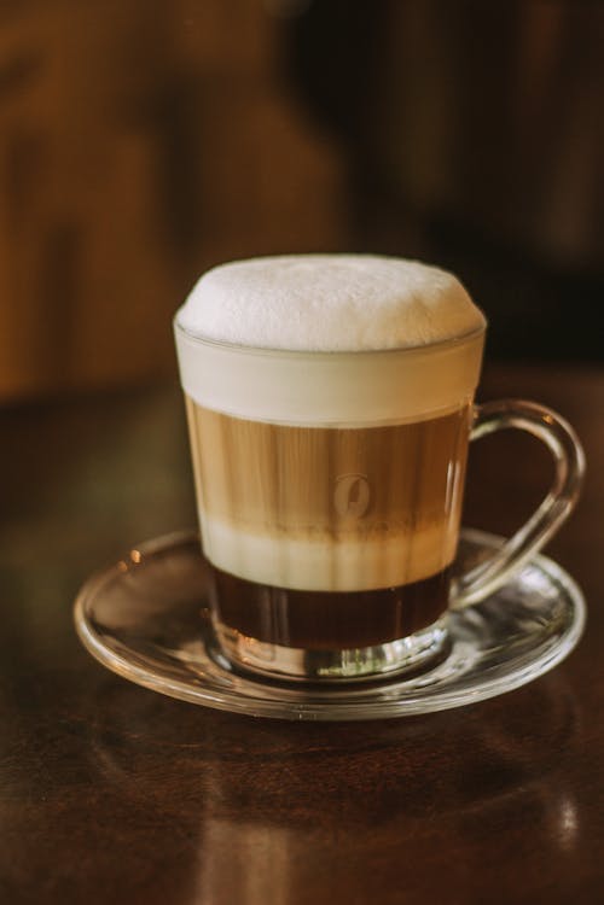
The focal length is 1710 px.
Guess how far the saucer rim is from the lens.
452 millimetres

Guess how far the layered coffee drink is from the lens.
453 millimetres

Guess how far the cup base is from the lens.
473 millimetres

Guess how far the surface at (476, 747) is from the lens.
435 millimetres

Guess how far the surface at (127, 497) is from the lens.
631 millimetres

Guess how far the surface at (297, 396) is from the lens.
448 millimetres

What is the distance between the camera and the surface at (236, 760)?
429 millimetres

